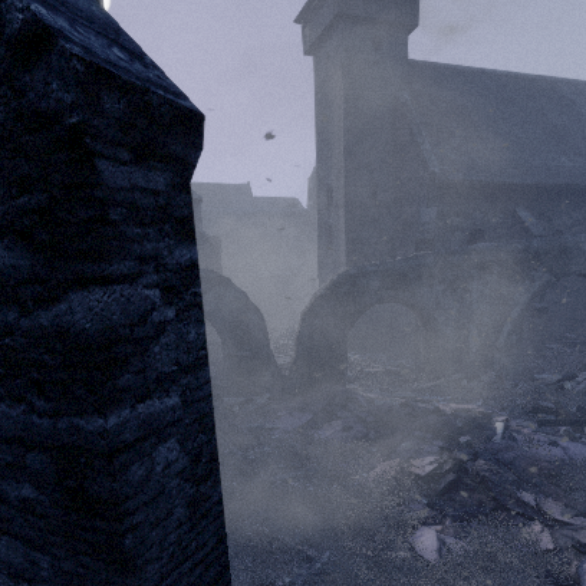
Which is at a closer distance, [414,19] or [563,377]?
[563,377]

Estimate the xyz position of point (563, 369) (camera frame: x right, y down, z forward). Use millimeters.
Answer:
(9263, 2659, 15282)

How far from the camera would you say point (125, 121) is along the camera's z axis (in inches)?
63.9

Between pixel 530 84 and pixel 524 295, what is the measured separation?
1452cm

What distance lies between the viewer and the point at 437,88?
21516mm

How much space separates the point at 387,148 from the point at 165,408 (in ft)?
65.8

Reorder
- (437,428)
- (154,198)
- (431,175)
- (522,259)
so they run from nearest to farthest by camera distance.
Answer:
(154,198) → (437,428) → (522,259) → (431,175)

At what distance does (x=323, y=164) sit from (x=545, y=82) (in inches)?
501

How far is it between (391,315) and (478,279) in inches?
259

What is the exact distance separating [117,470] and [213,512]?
27.3 inches

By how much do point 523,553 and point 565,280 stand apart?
17863mm

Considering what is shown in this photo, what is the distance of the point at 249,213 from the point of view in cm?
4504

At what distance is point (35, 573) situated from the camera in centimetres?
179

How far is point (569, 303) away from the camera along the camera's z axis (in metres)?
20.7

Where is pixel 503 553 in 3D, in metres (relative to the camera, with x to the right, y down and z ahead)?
(2.85, 3.53, 5.86)

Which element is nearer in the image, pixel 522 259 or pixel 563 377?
pixel 563 377

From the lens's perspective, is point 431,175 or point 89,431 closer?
point 89,431

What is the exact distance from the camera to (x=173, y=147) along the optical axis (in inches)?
73.7

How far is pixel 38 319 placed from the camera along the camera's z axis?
161cm

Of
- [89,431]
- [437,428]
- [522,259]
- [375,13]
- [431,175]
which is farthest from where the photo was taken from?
[375,13]

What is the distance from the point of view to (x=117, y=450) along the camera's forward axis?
157 centimetres

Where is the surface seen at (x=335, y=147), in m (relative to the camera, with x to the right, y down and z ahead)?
(1.87, -6.21, 20.46)

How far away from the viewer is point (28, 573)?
5.93 ft
